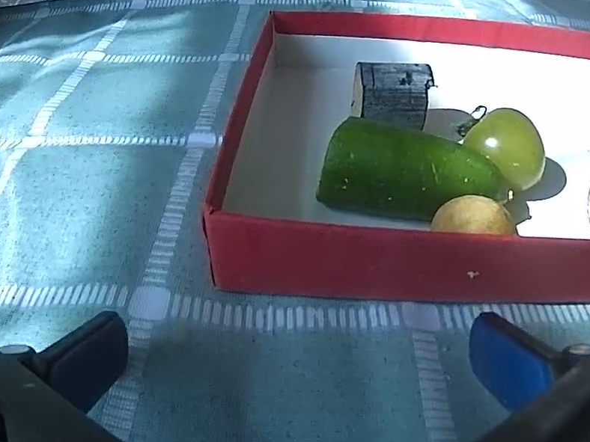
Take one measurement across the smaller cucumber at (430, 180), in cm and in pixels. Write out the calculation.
Real size ≈ 6.9 cm
Edge pixels: (325, 158), (509, 197)
Size in the image = √((509 - 325)² + (197 - 158)²) = 188 px
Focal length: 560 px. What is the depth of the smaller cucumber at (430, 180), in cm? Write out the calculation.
Depth = focal length × real size / size in the image = 560 × 6.9 / 188 = 20.6 cm
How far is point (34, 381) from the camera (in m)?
0.082
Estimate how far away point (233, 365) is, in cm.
15.9
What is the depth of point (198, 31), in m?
0.383
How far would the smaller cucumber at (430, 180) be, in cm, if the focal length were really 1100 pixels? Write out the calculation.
Depth = focal length × real size / size in the image = 1100 × 6.9 / 188 = 40.4 cm
